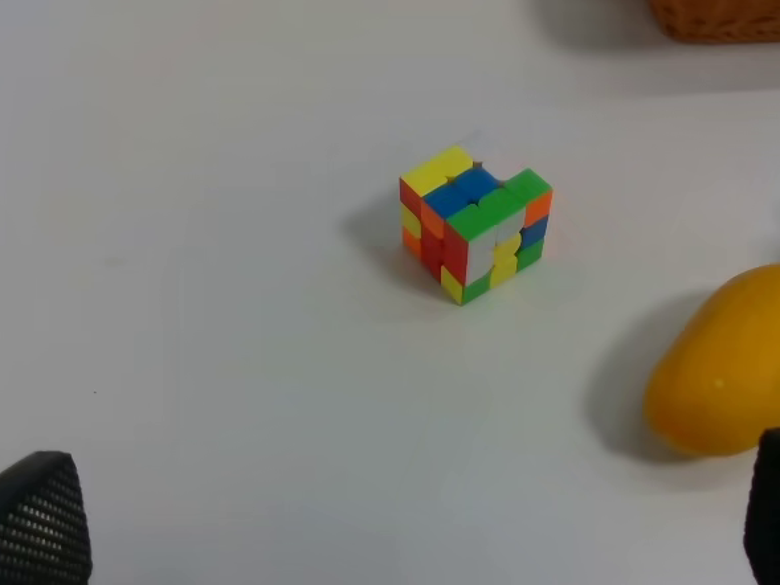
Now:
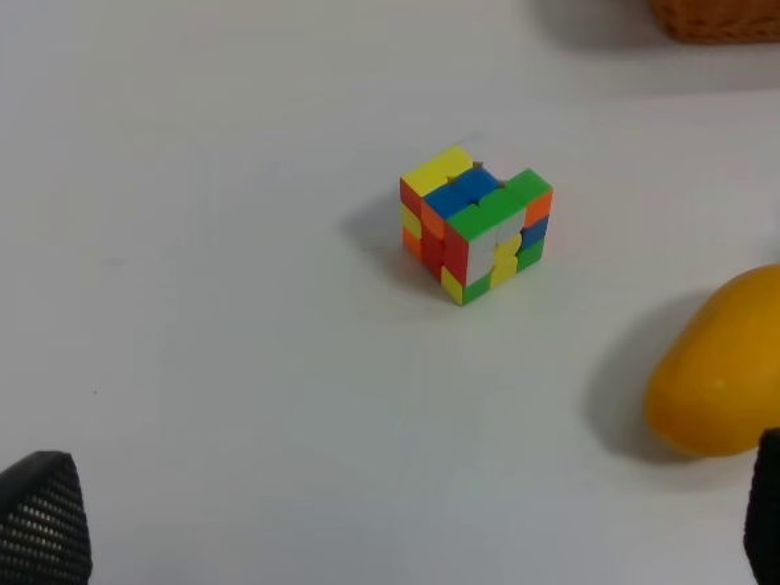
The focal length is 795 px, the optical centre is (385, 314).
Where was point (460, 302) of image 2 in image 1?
moved
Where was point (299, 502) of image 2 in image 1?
[492, 490]
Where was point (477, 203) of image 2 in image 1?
moved
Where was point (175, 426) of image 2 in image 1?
[395, 370]
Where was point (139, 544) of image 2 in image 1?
[335, 470]
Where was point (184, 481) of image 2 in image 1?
[390, 426]
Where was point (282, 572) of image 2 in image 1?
[458, 552]
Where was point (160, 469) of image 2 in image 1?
[371, 406]
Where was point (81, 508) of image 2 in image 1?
on the gripper
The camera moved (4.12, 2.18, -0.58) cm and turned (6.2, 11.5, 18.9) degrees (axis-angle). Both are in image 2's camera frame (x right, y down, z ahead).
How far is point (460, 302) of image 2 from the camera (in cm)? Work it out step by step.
In image 1: it moved, so can't triangulate
Estimated depth: about 37.5 cm
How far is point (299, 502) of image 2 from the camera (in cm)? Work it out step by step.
In image 1: (492, 490)
Lens distortion: small
With the camera's turn undone = (492, 490) rotated by (-6.2, -11.5, -18.9) degrees = (401, 559)
Disparity in x = 401 - 299 = 102 px
Pixels from centre = 401 - 385 = 16 px
Depth = (focal length * move right - pixels from centre * move ahead) / disparity = (795 * 4.12 - 16 * (-0.58)) / 102 = (3275.4 - (-9.28)) / 102 = 3284.68 / 102 = 32.2 cm
